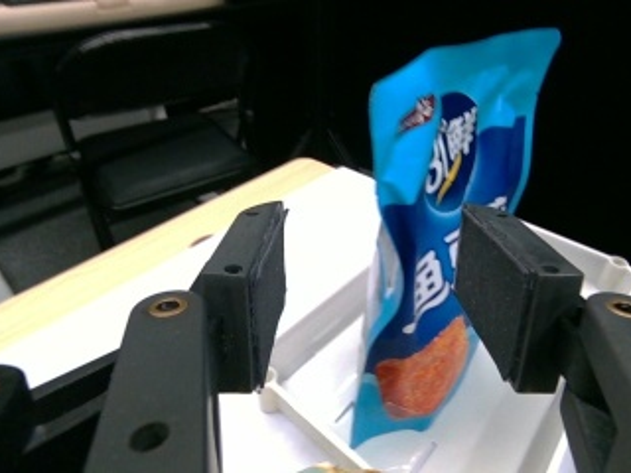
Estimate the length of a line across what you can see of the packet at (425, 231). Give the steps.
True span ≈ 25.0 cm
Endpoints: (377, 433), (471, 42)
Span in pixels = √((471 − 377)² + (433 − 42)²) = 402 px
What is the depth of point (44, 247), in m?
1.474
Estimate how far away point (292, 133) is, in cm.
152.8
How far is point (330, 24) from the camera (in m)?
1.285
